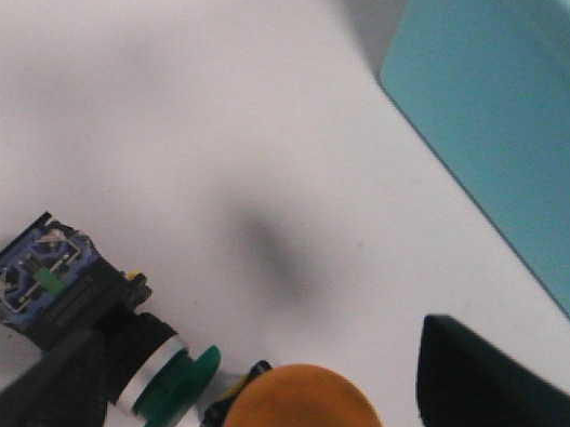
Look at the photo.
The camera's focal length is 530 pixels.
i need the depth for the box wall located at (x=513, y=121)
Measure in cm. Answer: 19 centimetres
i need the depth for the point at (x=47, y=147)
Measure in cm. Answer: 22 centimetres
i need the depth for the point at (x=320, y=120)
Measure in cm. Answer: 25 centimetres
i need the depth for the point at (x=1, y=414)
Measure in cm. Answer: 7 centimetres
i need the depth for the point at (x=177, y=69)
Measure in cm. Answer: 25 centimetres
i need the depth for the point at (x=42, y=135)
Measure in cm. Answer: 22 centimetres
